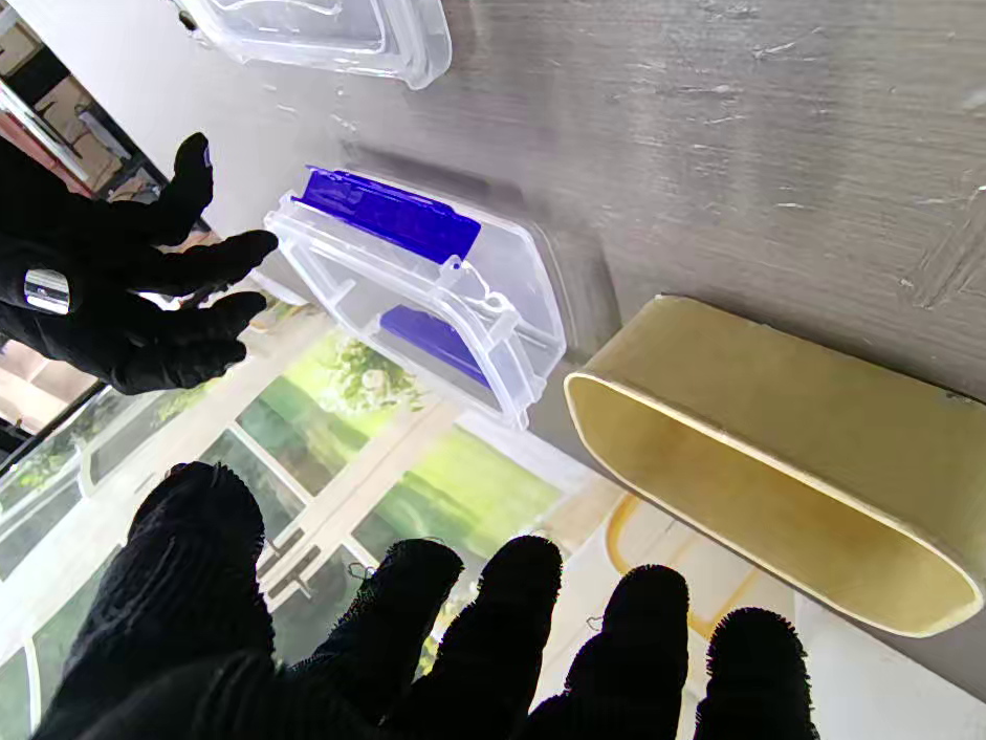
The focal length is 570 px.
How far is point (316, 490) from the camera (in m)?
0.684
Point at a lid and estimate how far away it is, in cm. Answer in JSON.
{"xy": [419, 268], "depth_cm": 29.5}
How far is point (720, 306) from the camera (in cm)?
24.6
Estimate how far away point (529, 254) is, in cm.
31.5
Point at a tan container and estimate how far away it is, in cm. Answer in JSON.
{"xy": [842, 468], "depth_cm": 19.7}
